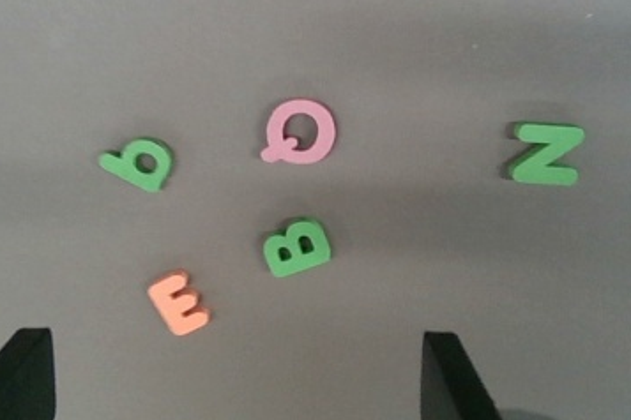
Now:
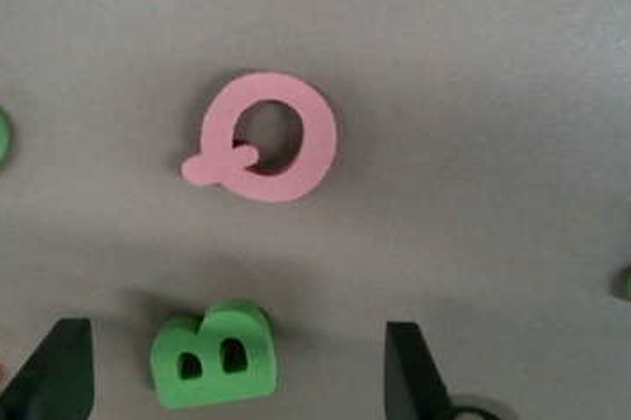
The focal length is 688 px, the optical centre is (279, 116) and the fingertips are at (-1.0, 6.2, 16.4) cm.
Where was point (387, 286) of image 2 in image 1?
[380, 195]
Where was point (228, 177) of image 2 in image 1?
[284, 155]
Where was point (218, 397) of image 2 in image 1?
[302, 267]
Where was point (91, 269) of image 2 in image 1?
[225, 214]
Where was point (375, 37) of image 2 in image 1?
[345, 71]
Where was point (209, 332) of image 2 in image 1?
[291, 234]
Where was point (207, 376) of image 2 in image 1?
[294, 257]
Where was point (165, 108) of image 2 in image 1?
[246, 126]
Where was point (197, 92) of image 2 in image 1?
[260, 116]
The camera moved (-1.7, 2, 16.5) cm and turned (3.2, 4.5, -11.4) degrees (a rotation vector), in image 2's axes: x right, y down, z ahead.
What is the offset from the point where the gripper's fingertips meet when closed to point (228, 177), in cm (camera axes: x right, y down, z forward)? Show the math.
Same point in image 1: (284, 155)
Lens distortion: small
Without the rotation = (284, 155) rotated by (-3.2, -4.5, 11.4) degrees = (218, 188)
Parallax in y = 188 − 177 = 11 px
Pixels from centre = 188 − 116 = 72 px
Depth = (focal length × move down − pixels from centre × move ahead) / parallax = (688 × 2 − 72 × 16.5) / 11 = (1376 − 1188) / 11 = 188 / 11 = 17.1 cm
Right of the camera = (x − centre x) × depth / focal length = (228 − 279) × 17.1 / 688 = -1.3 cm
Down from the camera = (y − centre y) × depth / focal length = (177 − 116) × 17.1 / 688 = 1.5 cm
From the fingertips = (right, down, depth) − fingertips = (-1.3, 1.5, 17.1) − (-1.0, 6.2, 16.4) = (-0.3, -4.7, 0.7) cm
If I closed now, would that point be between the fingertips? no
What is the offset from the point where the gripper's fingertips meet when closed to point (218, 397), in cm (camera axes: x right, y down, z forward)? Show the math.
Same point in image 1: (302, 267)
Lens distortion: small
Without the rotation = (302, 267) rotated by (-3.2, -4.5, 11.4) degrees = (214, 304)
Parallax in y = 304 − 397 = -93 px
Pixels from centre = 304 − 116 = 188 px
Depth = (focal length × move down − pixels from centre × move ahead) / parallax = (688 × 2 − 188 × 16.5) / (-93) = (1376 − 3102) / (-93) = -1726 / (-93) = 18.6 cm
Right of the camera = (x − centre x) × depth / focal length = (218 − 279) × 18.6 / 688 = -1.6 cm
Down from the camera = (y − centre y) × depth / focal length = (397 − 116) × 18.6 / 688 = 7.6 cm
From the fingertips = (right, down, depth) − fingertips = (-1.6, 7.6, 18.6) − (-1.0, 6.2, 16.4) = (-0.6, 1.4, 2.2) cm
If I closed now, would that point be between the fingertips? no
